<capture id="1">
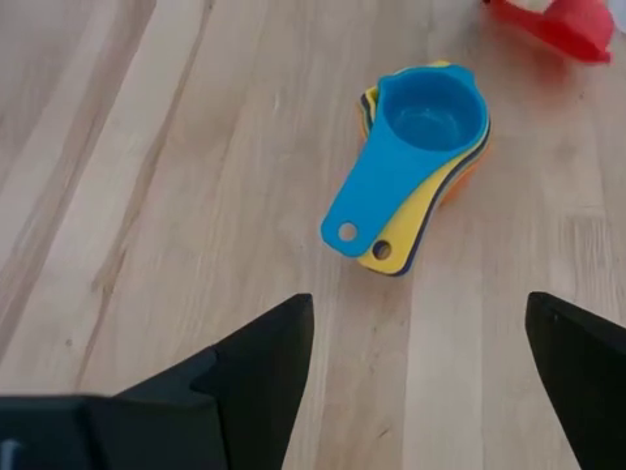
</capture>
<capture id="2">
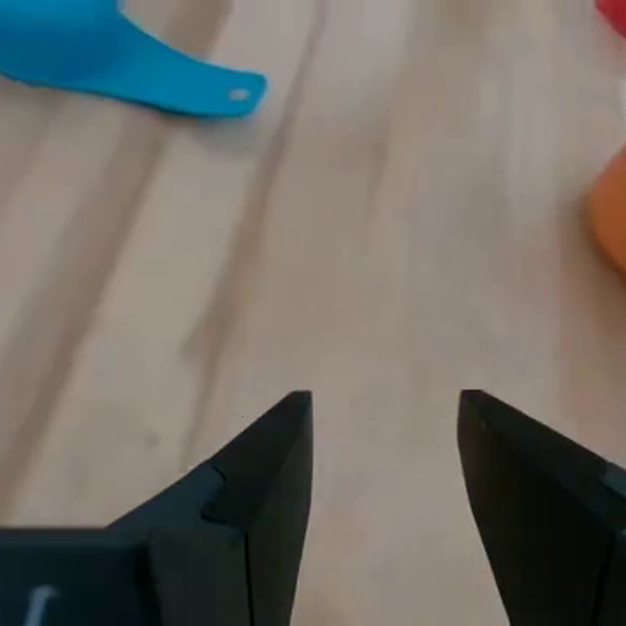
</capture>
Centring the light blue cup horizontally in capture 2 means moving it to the right.
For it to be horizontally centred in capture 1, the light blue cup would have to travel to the left.
